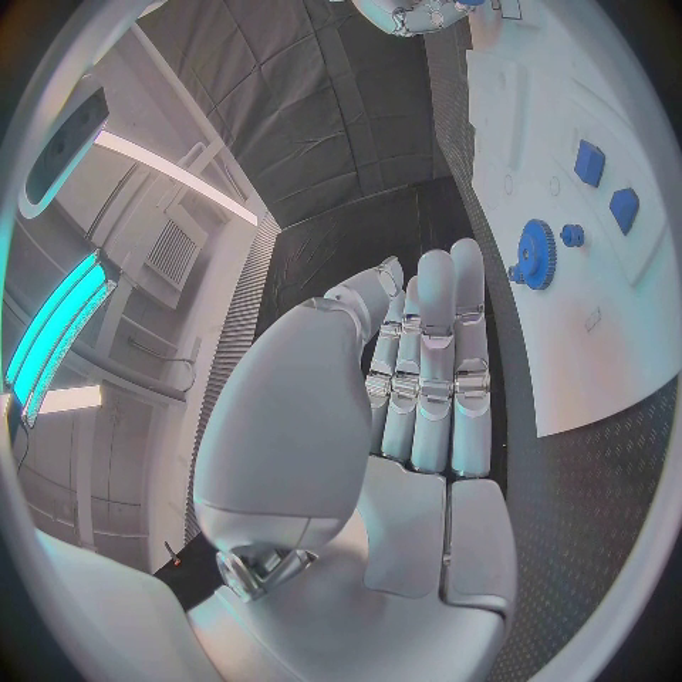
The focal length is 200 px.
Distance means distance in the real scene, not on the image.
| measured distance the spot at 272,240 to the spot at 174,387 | 1.41 metres |
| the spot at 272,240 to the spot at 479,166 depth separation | 1.20 metres |
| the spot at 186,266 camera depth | 1.50 metres |
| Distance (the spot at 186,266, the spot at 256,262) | 0.88 metres |
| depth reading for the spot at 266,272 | 1.30 metres |
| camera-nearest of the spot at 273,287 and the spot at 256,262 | The spot at 273,287 |
